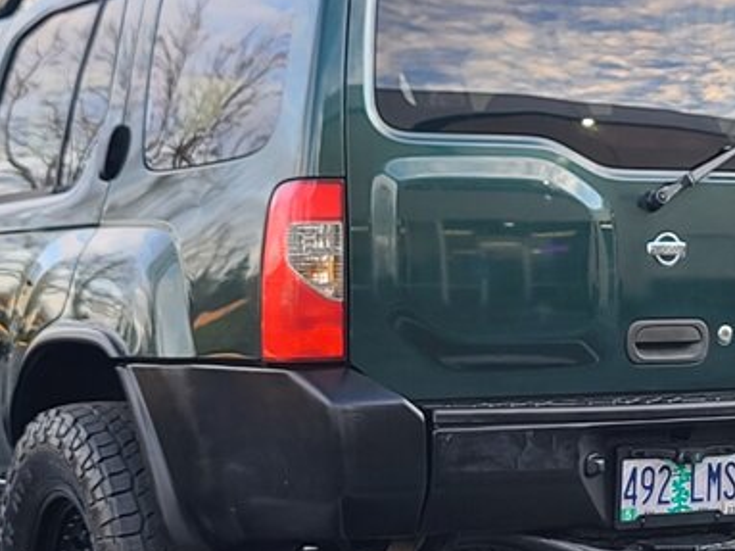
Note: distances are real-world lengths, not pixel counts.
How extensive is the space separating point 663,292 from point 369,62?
0.89 m

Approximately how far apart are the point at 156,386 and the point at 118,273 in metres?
0.38

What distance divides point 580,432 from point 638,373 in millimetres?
255

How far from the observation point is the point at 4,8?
21.1 ft

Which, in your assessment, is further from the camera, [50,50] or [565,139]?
[50,50]

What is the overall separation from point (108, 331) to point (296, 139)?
810 mm

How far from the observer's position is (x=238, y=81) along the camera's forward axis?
186 inches

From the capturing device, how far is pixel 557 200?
179 inches

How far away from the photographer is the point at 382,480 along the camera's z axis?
4.27 metres

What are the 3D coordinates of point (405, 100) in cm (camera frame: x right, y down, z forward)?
(9, -40, 452)

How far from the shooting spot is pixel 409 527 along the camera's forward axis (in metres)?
4.34

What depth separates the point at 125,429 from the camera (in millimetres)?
4878

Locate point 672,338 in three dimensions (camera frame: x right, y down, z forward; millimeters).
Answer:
(725, 150, 4685)

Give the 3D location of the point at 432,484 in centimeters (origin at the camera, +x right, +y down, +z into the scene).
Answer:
(14, 46, 433)

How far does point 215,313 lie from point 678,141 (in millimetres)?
1205

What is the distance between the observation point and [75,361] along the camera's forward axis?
5205 mm

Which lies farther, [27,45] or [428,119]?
[27,45]

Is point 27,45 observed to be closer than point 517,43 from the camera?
No

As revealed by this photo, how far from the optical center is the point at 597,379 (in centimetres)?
458

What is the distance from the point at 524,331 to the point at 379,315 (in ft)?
1.18

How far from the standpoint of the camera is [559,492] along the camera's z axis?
4452 mm
